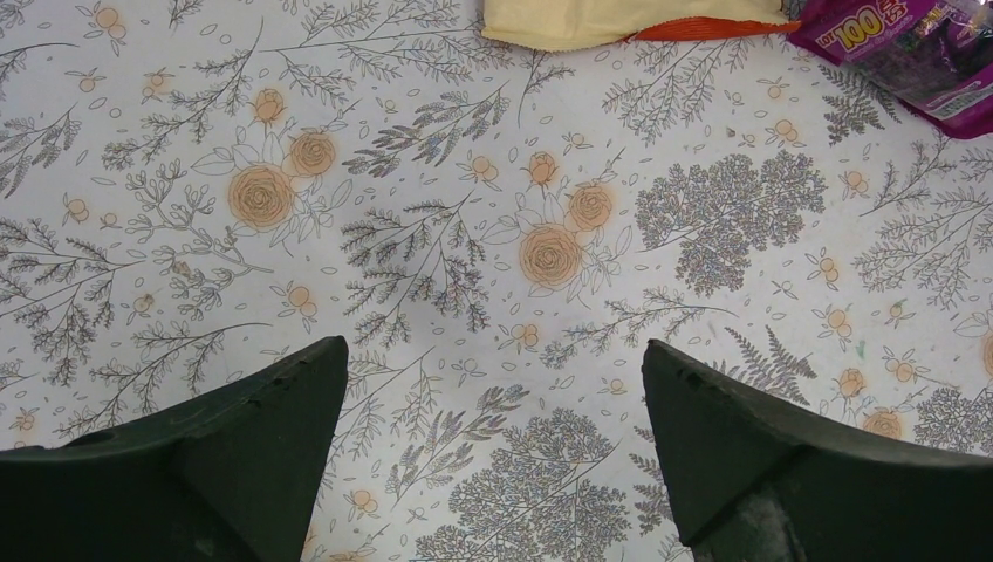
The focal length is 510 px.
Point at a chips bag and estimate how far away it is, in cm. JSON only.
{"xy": [539, 24], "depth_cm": 30.8}
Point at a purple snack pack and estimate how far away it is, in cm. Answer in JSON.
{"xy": [915, 43], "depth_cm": 28.3}
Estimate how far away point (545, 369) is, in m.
0.319
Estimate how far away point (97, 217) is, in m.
0.299
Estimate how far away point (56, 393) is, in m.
0.298
